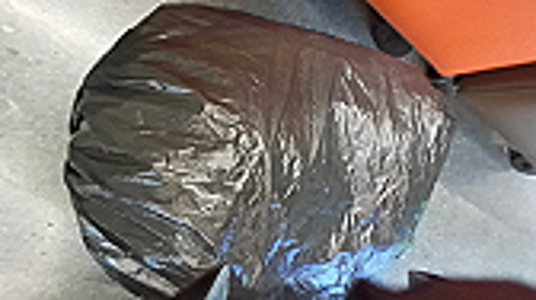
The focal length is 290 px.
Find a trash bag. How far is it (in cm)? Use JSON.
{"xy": [260, 145], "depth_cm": 20.2}
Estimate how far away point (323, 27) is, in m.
0.48
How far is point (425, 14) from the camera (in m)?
0.37
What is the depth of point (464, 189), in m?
0.74
